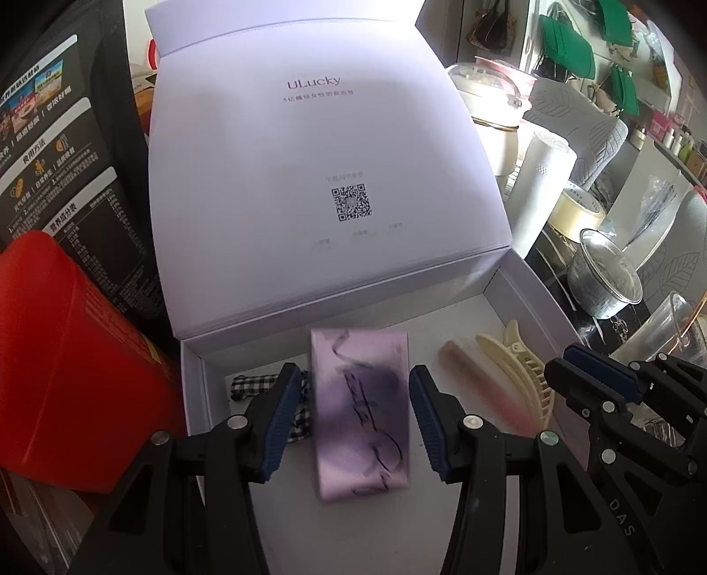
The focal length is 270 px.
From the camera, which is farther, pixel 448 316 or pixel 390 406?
pixel 448 316

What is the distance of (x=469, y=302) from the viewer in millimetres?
202

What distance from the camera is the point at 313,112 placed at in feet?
0.43

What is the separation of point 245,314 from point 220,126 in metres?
0.11

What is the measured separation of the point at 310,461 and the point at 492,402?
12.3 centimetres

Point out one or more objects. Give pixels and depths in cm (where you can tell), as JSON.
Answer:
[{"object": "pink comb", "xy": [477, 385], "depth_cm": 16.5}, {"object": "purple carton", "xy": [360, 416], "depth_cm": 10.1}, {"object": "checked fabric band", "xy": [251, 385]}, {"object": "open white box", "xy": [530, 301], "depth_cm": 16.0}]

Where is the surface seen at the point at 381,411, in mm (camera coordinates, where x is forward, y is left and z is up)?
(103, -12, -45)

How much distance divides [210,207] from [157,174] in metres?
0.04

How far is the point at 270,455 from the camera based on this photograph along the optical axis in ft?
0.23

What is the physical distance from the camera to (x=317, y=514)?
12.0cm

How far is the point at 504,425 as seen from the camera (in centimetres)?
14.8

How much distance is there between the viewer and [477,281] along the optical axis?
0.608ft

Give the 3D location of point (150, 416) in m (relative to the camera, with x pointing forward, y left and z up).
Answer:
(0.088, 0.090, -0.052)

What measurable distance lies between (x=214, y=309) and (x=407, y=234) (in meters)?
0.11

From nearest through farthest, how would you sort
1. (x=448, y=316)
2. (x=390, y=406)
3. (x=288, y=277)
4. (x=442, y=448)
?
(x=442, y=448)
(x=390, y=406)
(x=288, y=277)
(x=448, y=316)

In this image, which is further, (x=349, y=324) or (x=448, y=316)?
(x=448, y=316)

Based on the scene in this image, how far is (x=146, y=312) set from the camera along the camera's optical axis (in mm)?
149

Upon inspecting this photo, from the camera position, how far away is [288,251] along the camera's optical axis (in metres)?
0.13
